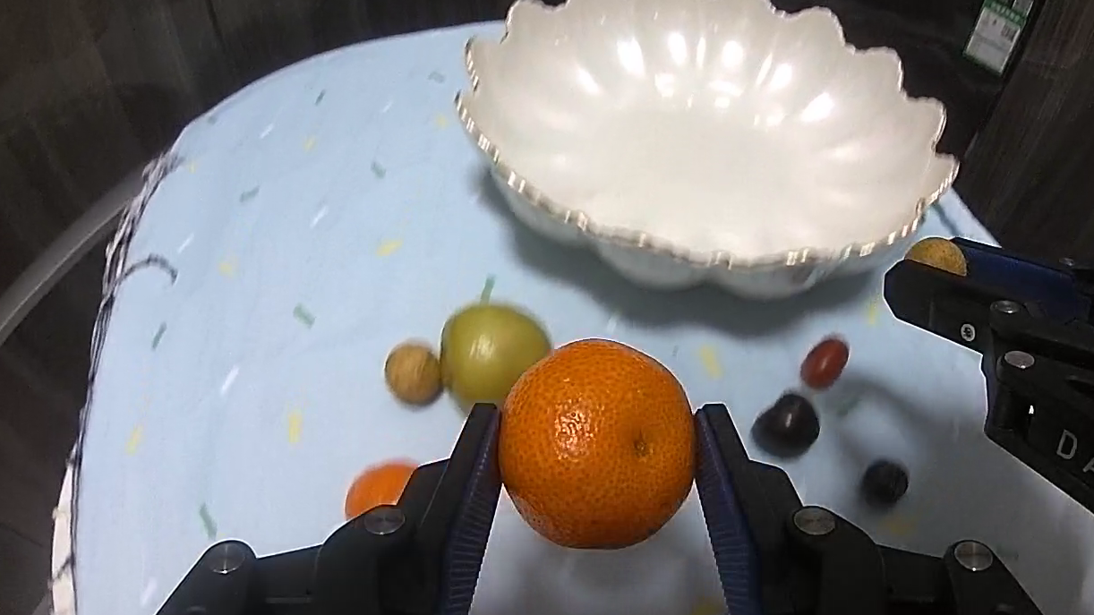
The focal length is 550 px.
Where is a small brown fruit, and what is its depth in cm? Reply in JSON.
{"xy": [414, 374], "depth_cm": 21.7}
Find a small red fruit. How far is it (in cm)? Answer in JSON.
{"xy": [824, 363], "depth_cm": 23.2}
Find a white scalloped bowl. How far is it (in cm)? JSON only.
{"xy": [516, 99], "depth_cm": 31.7}
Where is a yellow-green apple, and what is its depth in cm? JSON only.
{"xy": [491, 354], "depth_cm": 20.0}
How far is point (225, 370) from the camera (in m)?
0.227
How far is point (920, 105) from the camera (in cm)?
28.3
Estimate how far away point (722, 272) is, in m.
0.216
